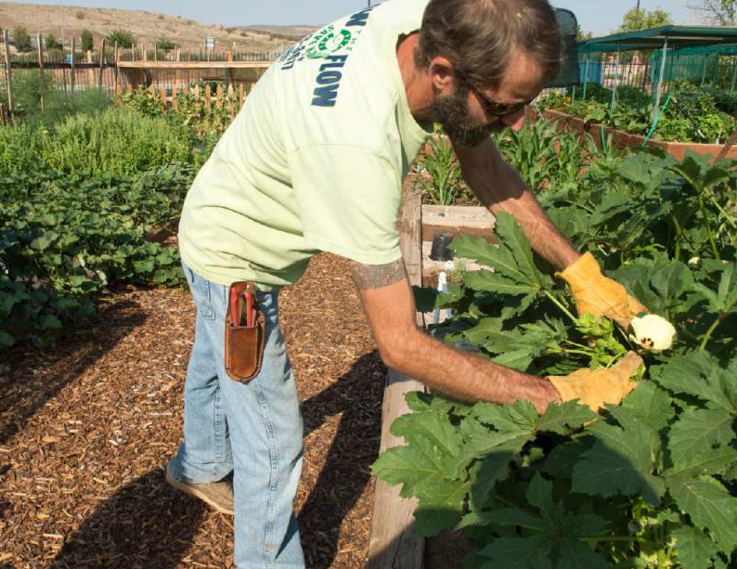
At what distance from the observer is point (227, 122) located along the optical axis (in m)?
14.6

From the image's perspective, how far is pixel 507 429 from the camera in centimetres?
154

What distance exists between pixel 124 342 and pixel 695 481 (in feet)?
13.0

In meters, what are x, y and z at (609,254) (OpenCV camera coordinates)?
(0.78, -0.10, 2.34)

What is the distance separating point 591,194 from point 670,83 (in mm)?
14280

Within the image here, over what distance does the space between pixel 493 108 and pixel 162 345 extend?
331cm

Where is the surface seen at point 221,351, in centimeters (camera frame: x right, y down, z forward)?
(-48, 22, 237)

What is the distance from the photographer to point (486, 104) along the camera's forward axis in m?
1.87

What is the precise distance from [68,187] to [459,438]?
6.41 m

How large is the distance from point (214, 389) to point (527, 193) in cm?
141

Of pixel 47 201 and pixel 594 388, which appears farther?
pixel 47 201

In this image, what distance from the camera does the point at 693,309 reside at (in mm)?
1683

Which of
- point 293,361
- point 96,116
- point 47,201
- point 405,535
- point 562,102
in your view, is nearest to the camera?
point 405,535

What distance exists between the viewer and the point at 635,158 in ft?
7.44

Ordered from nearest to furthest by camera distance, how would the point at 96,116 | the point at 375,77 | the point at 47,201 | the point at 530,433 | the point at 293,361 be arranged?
the point at 530,433, the point at 375,77, the point at 293,361, the point at 47,201, the point at 96,116

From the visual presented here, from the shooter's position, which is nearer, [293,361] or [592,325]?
[592,325]

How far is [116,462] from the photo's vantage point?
345cm

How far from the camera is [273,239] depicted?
7.46 ft

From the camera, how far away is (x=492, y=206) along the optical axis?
2.54 m

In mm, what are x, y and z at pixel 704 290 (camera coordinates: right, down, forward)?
(723, 14, 1541)

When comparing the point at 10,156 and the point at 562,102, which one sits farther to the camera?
the point at 562,102

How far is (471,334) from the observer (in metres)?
1.83

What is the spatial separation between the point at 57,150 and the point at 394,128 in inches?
304
